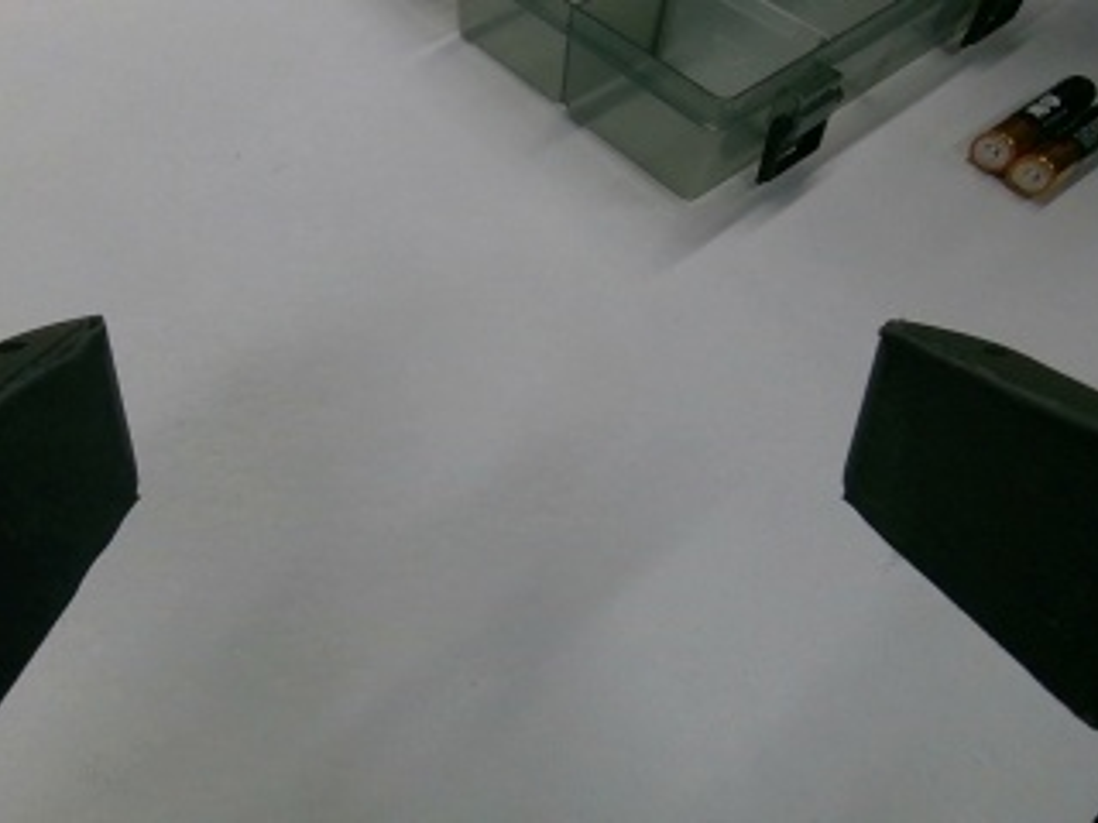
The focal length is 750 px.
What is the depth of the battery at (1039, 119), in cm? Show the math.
Physical size: about 4.8 cm
Edges: (976, 163), (1092, 84)
Size in the image = sqrt((1092 - 976)^2 + (163 - 84)^2) = 140 px
Depth = focal length * physical size / size in the image = 750 * 4.8 / 140 = 25.7 cm
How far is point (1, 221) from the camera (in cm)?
25.0
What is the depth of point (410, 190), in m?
0.26
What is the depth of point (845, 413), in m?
0.21
